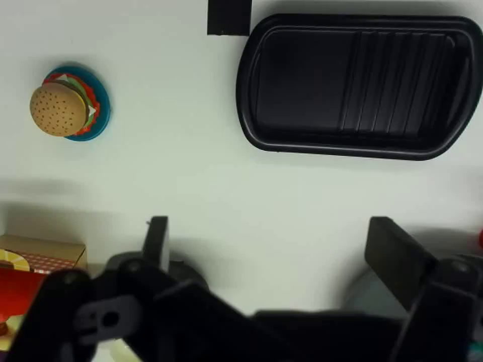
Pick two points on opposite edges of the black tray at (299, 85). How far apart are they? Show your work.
Actual span ≈ 26.2 cm
Edge pixels: (235, 85), (482, 89)
Apparent span = √((482 - 235)² + (89 - 85)²) = 247 px
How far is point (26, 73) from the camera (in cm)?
49.7
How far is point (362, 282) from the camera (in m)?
0.52
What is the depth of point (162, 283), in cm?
10.5
